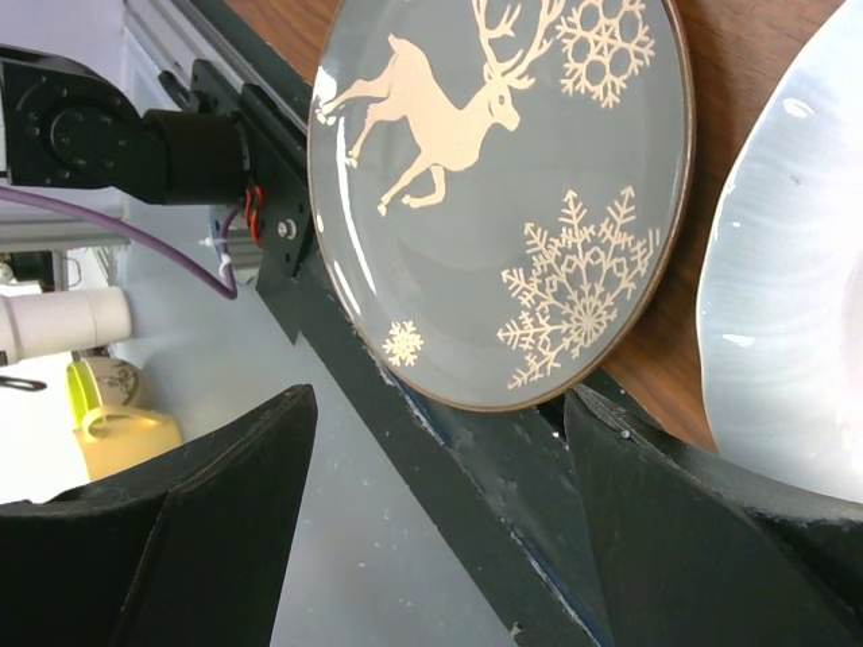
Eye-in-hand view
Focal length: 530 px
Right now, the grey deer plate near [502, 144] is 12.3 cm from the gripper tips.
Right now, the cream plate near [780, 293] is 9.2 cm from the gripper tips.
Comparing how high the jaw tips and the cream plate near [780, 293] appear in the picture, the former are lower.
